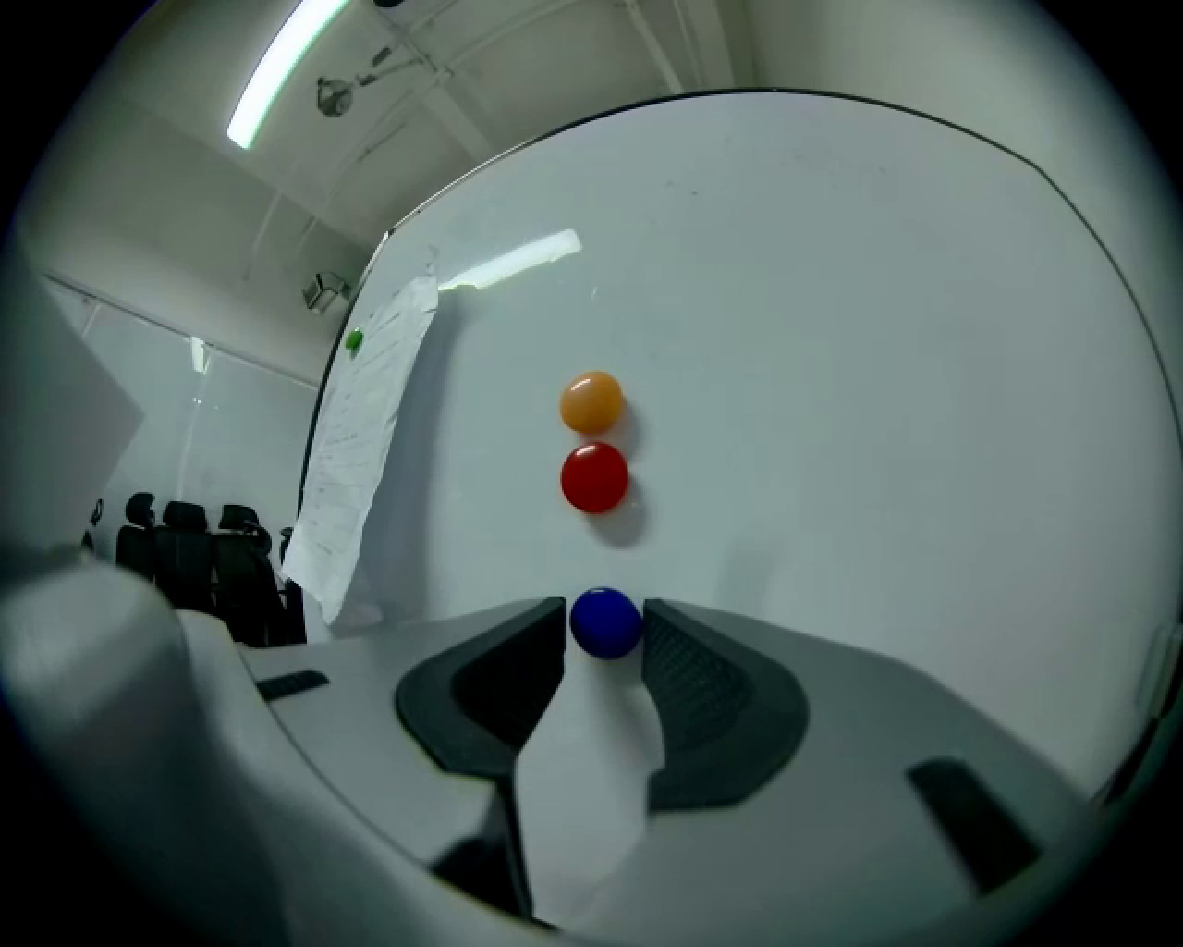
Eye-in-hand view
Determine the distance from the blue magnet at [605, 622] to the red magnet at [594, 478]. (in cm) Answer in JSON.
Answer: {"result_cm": 6.0}
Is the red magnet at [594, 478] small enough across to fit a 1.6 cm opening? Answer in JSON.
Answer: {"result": false}
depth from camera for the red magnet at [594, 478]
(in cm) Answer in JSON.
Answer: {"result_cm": 11.1}
